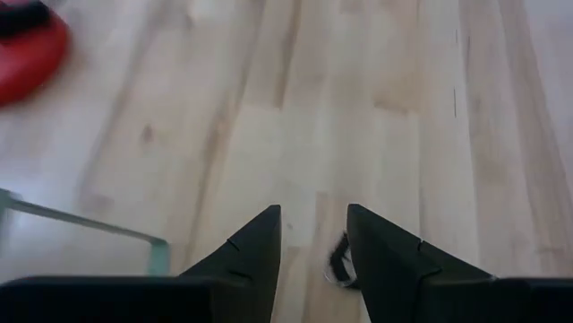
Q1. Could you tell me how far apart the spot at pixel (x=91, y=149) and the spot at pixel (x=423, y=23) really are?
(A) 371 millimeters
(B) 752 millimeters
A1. A

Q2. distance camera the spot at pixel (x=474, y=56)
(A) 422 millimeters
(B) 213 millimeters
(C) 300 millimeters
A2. C

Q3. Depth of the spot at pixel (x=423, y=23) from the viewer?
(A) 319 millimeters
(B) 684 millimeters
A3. A

